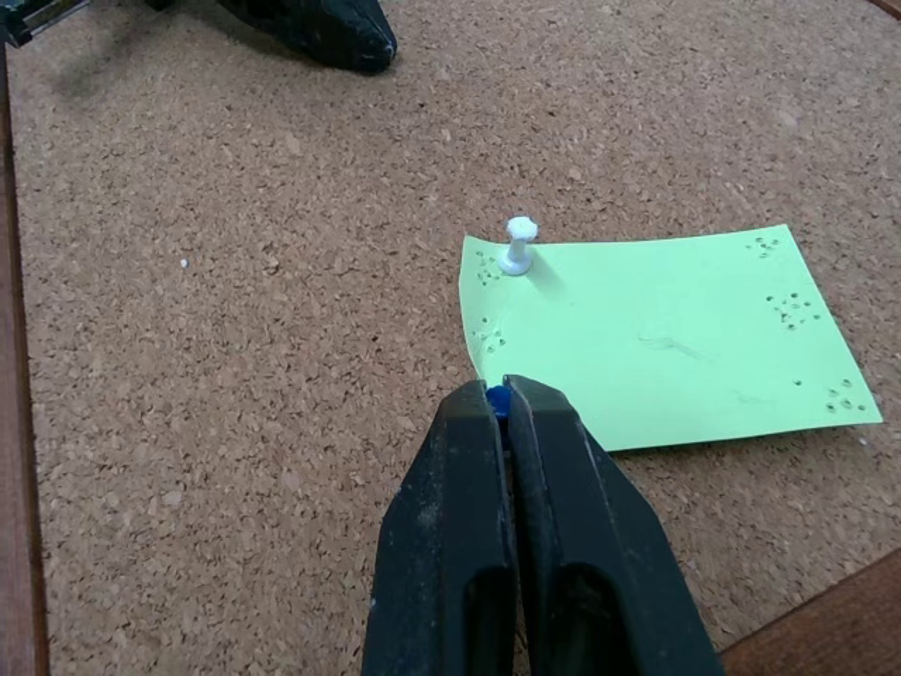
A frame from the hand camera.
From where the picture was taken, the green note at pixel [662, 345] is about 11.6 cm away.
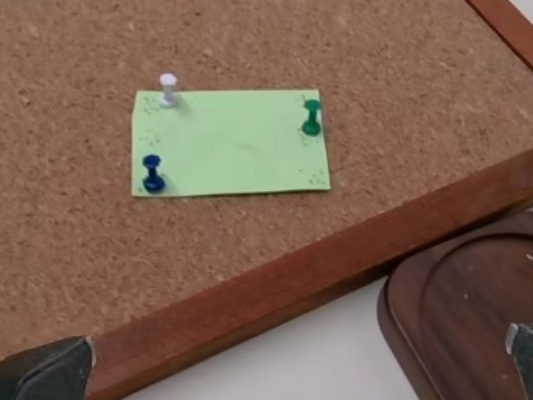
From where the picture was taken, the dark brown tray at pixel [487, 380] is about 20.1 cm away.
